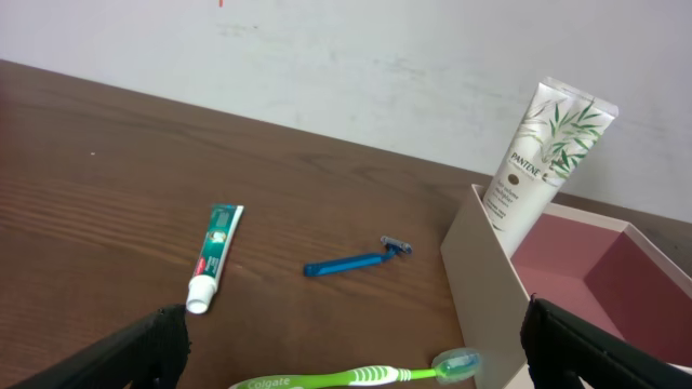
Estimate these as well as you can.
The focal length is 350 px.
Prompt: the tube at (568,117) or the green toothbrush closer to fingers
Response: the green toothbrush

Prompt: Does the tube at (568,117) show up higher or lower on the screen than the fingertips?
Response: higher

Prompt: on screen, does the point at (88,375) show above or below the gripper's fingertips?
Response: below

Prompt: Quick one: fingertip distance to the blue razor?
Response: 9.9 inches

